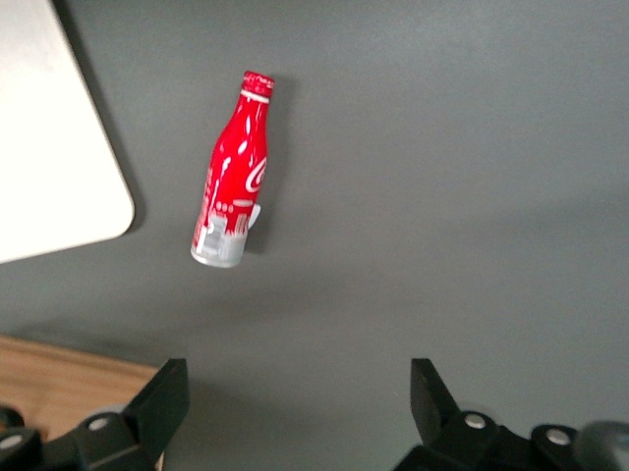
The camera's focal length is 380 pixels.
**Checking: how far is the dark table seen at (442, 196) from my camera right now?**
39.3 centimeters.

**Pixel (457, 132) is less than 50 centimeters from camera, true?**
Yes.

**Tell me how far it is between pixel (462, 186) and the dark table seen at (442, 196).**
2.2 centimeters.

